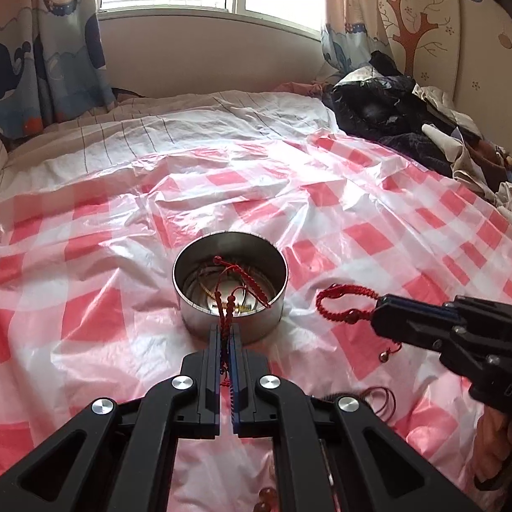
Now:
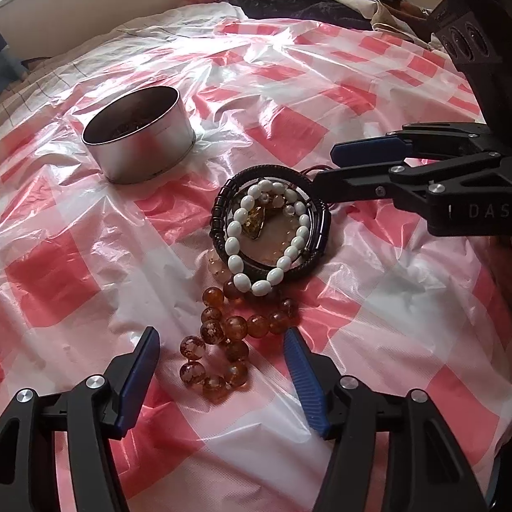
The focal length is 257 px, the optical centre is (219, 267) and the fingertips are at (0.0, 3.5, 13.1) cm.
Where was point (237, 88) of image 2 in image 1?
[331, 254]
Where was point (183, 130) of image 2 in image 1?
[278, 307]
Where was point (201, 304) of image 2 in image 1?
[257, 497]
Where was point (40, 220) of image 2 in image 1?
[114, 366]
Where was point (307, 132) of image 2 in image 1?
[382, 345]
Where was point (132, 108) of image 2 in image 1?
[228, 246]
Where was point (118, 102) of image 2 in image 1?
[215, 236]
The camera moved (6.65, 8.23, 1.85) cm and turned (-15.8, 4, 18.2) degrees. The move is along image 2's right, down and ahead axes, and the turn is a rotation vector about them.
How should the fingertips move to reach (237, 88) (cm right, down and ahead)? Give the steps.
In image 1: (331, 254)
Lens distortion: too large to triangulate
Depth ≈ 24.1 cm
Right of the camera ≈ 2.0 cm
Down from the camera ≈ -20.5 cm
From the fingertips = (right, down, depth) - fingertips = (2.0, -20.5, 24.1) - (0.0, 3.5, 13.1) = (2.0, -24.0, 11.0) cm
Between the fingers? no
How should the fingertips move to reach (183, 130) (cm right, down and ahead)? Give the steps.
In image 1: (278, 307)
Lens distortion: too large to triangulate
Depth ≈ 19.7 cm
Right of the camera ≈ -3.1 cm
Down from the camera ≈ -11.8 cm
From the fingertips = (right, down, depth) - fingertips = (-3.1, -11.8, 19.7) - (0.0, 3.5, 13.1) = (-3.1, -15.3, 6.6) cm
Between the fingers? no
